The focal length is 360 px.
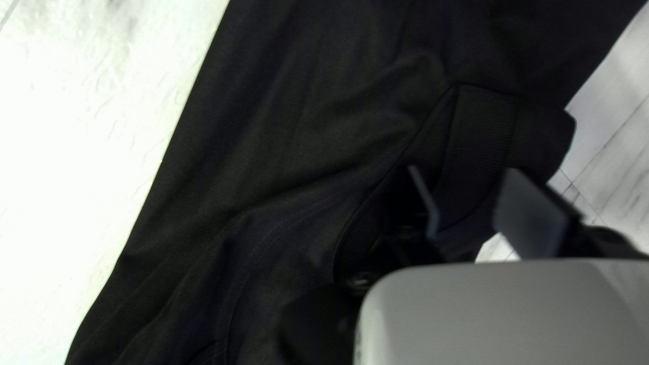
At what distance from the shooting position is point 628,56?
0.744 feet

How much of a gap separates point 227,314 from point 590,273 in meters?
0.149

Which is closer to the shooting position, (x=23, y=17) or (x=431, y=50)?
(x=23, y=17)

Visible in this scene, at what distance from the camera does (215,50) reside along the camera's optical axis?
0.502ft

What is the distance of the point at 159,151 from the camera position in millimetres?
164

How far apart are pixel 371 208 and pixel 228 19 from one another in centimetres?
10.6

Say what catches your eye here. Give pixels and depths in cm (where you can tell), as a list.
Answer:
- t-shirt (290, 136): 16.6 cm
- ribbed band (477, 136)

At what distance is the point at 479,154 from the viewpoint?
0.565 feet

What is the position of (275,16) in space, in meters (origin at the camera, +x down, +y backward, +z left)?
(-0.072, -0.153, 0.018)

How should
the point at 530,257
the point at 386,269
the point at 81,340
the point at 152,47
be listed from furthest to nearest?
the point at 81,340
the point at 152,47
the point at 530,257
the point at 386,269

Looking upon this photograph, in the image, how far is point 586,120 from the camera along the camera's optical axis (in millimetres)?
235

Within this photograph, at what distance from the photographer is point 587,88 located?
0.226 metres

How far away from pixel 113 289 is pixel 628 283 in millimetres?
191

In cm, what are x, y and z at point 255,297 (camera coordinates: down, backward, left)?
(5.6, -17.5, 3.0)

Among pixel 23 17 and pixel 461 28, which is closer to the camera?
pixel 23 17

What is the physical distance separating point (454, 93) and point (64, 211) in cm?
18.6

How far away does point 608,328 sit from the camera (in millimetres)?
63

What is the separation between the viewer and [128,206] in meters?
0.168
